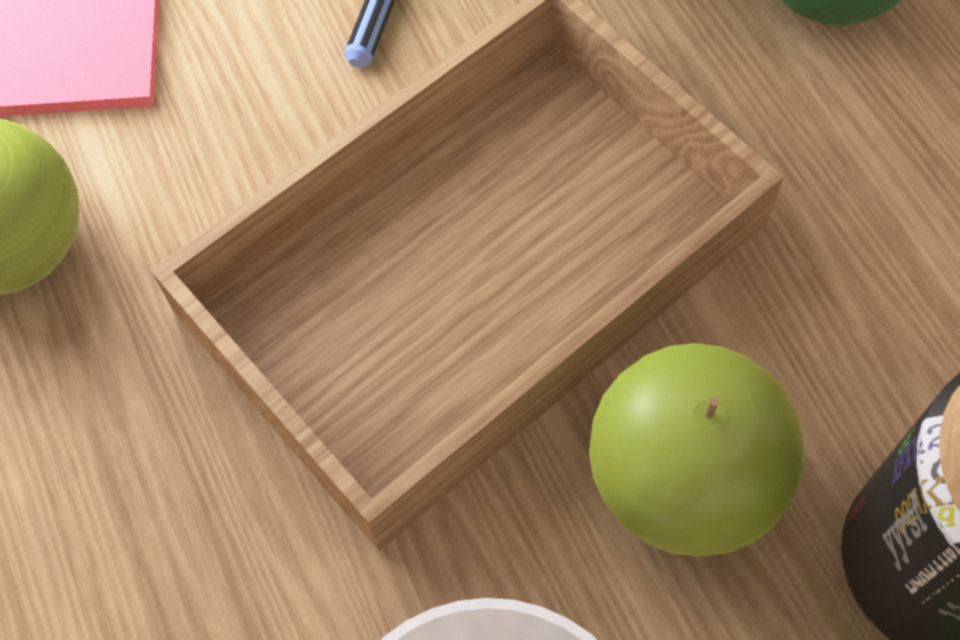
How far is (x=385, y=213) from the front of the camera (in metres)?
0.468

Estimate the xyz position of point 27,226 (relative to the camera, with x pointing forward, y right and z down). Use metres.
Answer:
(0.423, -0.149, -0.031)

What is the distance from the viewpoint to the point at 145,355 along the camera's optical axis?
0.449 m

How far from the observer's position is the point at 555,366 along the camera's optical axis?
407 millimetres

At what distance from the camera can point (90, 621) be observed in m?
0.410

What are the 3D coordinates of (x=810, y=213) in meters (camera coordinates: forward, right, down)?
(0.467, 0.121, -0.039)

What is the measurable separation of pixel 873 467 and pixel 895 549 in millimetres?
73

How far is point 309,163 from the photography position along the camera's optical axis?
442 millimetres

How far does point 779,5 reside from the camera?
0.507m

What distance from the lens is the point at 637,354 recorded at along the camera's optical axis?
44.5cm

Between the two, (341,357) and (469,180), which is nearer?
(341,357)

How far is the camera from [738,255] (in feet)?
1.510

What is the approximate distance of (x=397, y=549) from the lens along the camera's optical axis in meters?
0.417

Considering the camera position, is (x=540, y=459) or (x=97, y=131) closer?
(x=540, y=459)

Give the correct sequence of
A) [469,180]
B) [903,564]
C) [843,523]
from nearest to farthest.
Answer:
[903,564]
[843,523]
[469,180]

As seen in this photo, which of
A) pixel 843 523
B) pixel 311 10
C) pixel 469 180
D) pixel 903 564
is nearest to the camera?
pixel 903 564

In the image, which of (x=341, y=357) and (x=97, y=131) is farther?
(x=97, y=131)

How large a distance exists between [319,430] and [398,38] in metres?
0.166

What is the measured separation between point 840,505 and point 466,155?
0.600 ft

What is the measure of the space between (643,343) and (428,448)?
3.30 inches

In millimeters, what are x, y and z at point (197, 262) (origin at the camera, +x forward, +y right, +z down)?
(432, -95, -19)

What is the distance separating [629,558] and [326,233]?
0.520 feet

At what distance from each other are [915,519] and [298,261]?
0.230m
